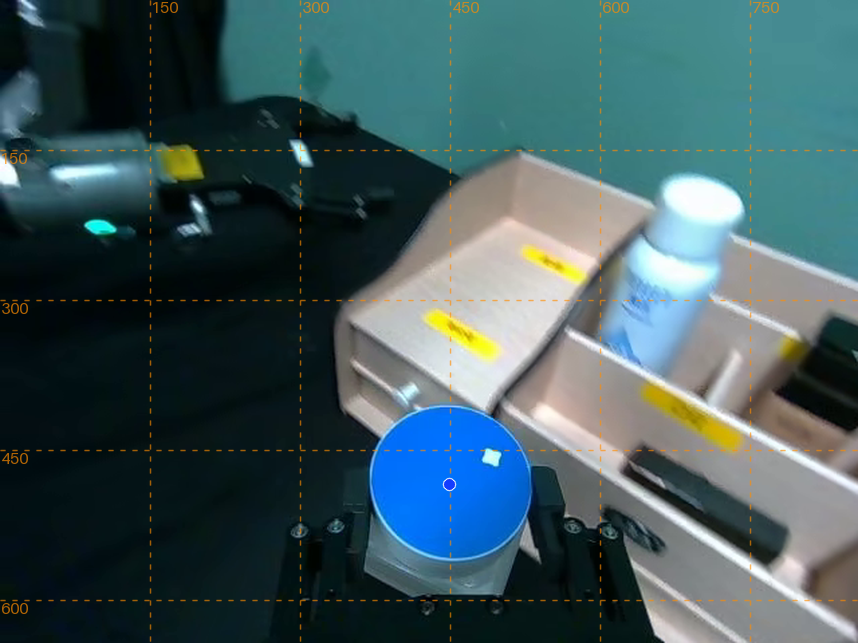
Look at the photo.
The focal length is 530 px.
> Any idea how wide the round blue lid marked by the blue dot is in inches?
approximately 2 inches
